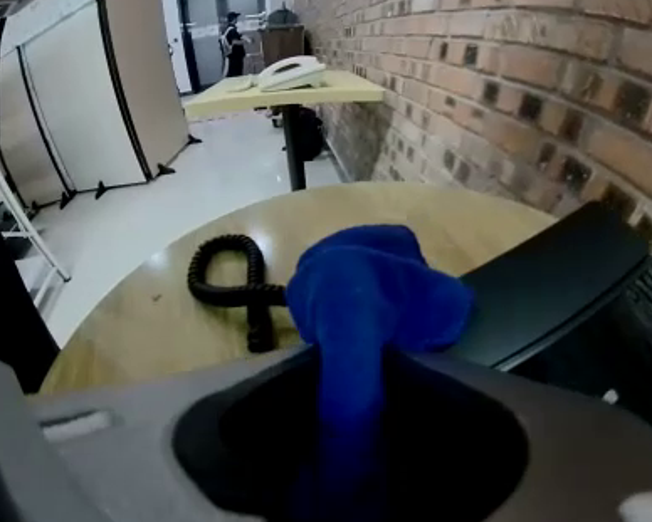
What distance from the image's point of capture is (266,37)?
5.945 ft

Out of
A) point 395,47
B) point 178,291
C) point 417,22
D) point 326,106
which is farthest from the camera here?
point 326,106

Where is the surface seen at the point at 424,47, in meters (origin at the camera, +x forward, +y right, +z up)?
(0.478, 0.242, 0.541)

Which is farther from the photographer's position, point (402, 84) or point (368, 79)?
point (368, 79)

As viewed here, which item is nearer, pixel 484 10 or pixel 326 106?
pixel 484 10

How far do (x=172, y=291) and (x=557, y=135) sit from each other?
506mm

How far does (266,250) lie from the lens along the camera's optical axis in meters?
0.231

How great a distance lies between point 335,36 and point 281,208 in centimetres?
158.0

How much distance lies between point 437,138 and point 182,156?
2492 millimetres

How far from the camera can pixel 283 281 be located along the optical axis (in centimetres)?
20.6

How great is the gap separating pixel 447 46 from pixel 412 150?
323mm

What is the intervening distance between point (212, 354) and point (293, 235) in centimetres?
12.7

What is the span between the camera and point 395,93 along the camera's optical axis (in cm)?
69.0

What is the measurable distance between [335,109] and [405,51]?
1.052 meters

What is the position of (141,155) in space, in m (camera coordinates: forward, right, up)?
(1.732, -1.514, 0.798)

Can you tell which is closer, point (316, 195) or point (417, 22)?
point (316, 195)

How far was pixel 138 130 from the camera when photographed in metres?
1.631

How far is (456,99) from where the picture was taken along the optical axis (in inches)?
17.24

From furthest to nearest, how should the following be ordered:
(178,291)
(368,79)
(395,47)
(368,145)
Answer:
(368,145), (368,79), (395,47), (178,291)

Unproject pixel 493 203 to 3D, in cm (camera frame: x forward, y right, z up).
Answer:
(26.7, 20.6, 6.6)

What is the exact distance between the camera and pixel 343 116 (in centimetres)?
136.2

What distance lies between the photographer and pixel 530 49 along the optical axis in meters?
0.229

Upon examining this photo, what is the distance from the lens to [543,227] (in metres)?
0.233
